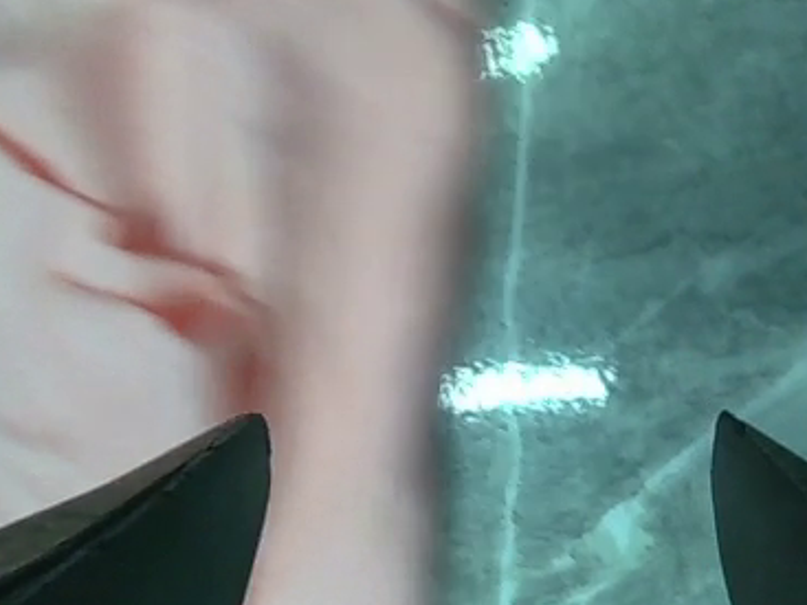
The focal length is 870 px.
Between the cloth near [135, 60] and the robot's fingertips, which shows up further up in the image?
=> The cloth near [135, 60].
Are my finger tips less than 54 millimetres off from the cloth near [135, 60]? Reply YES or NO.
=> NO.
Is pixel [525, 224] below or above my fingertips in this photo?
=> Above.
